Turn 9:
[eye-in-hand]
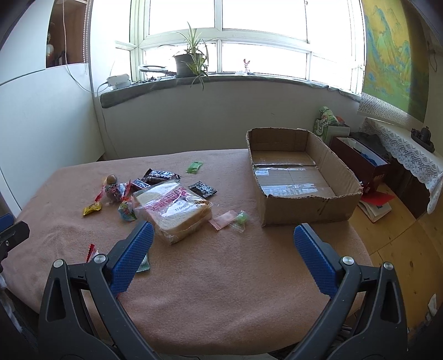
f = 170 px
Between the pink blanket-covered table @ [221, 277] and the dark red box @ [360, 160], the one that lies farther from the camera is the dark red box.
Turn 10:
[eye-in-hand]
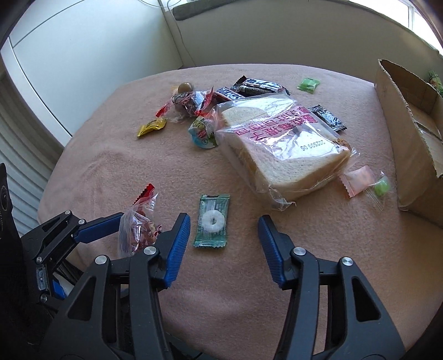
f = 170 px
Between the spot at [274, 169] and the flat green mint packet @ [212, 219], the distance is 2.4 inches.
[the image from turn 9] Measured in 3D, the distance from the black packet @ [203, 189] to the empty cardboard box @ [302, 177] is 8.0 inches.
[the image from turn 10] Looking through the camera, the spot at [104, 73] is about 15.2 inches away.
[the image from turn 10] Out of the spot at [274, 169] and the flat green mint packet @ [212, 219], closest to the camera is the spot at [274, 169].
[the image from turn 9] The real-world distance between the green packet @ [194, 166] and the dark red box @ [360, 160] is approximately 27.8 inches.
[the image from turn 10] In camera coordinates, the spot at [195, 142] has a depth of 7.1 inches.
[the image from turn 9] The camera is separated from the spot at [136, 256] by 3.1 inches.
